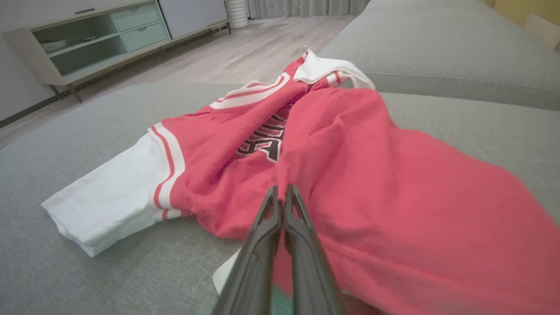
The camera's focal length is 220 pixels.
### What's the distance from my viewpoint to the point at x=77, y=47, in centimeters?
145.7 cm

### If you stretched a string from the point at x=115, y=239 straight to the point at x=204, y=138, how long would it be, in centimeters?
10.5 cm

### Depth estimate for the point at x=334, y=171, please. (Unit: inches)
4.8 in

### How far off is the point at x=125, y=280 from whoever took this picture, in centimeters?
12.9 cm

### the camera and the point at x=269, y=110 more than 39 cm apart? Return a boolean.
false

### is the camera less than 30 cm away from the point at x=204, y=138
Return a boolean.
true

